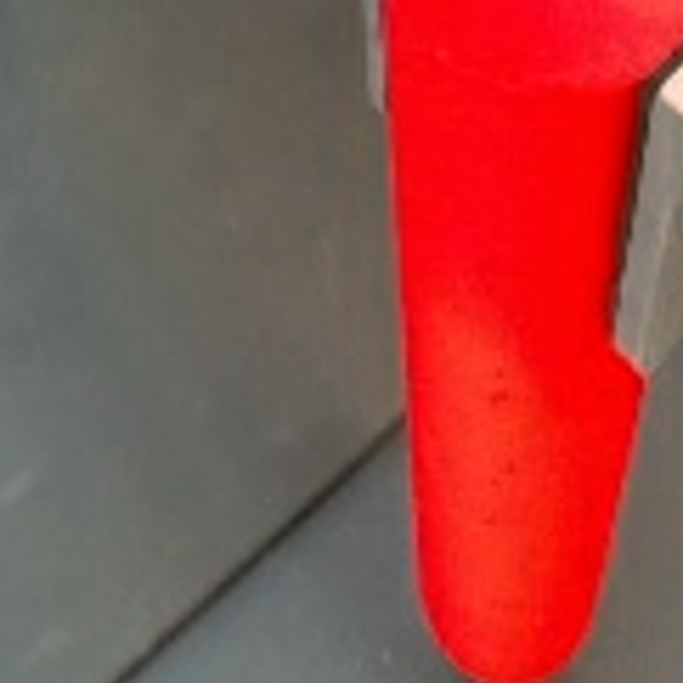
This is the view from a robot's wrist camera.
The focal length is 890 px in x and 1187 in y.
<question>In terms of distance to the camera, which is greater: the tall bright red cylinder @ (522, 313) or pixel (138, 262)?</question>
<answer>Pixel (138, 262)</answer>
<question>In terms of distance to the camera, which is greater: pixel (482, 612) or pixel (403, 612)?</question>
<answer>Pixel (403, 612)</answer>
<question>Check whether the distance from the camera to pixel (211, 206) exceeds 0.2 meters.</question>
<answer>Yep</answer>
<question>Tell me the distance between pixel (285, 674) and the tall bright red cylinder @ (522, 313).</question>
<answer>0.155 meters</answer>
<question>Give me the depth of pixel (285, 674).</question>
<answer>0.264 meters</answer>
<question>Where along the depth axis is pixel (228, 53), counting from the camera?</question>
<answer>0.267 meters</answer>
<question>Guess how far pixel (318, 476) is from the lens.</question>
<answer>0.282 meters</answer>
